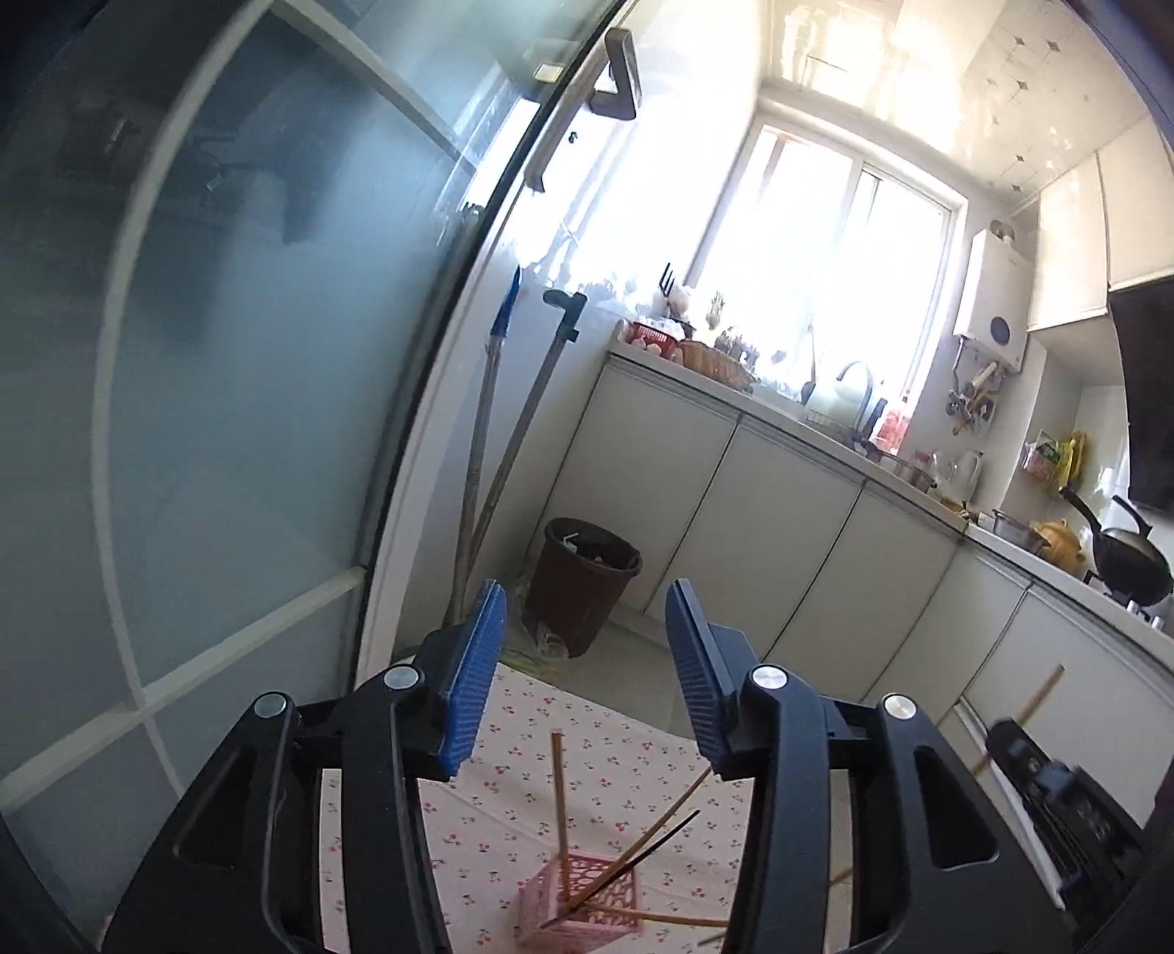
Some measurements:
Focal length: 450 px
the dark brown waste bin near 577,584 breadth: 21.3 cm
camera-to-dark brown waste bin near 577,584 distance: 103.9 cm
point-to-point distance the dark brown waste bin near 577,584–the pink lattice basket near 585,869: 76.8 cm
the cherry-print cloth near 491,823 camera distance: 35.9 cm
